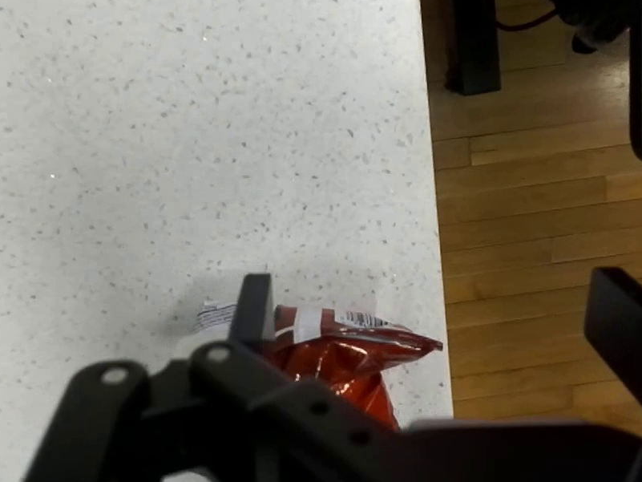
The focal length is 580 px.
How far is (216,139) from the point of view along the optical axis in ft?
0.959

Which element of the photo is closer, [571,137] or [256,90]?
[256,90]

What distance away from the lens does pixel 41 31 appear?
27.5cm

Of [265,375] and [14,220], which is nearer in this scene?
[265,375]

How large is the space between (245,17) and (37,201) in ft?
0.461

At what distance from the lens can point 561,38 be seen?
1.102 meters

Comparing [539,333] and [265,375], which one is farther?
[539,333]

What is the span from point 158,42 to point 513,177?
1.007m

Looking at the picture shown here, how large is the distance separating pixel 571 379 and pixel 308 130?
121.1 cm

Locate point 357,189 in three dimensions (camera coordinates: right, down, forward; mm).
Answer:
(19, -27, 302)

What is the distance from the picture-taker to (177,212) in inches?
11.90

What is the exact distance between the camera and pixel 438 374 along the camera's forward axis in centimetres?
33.3

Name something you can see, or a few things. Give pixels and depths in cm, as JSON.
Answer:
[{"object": "packet", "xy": [355, 350], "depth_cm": 24.7}]

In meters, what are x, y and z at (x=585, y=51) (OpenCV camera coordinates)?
(0.247, -0.177, 0.543)

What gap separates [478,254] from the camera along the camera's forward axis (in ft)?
3.975

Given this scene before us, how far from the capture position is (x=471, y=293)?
4.047 feet

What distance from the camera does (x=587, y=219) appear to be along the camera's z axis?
1.207 m

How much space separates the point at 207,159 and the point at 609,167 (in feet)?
3.601
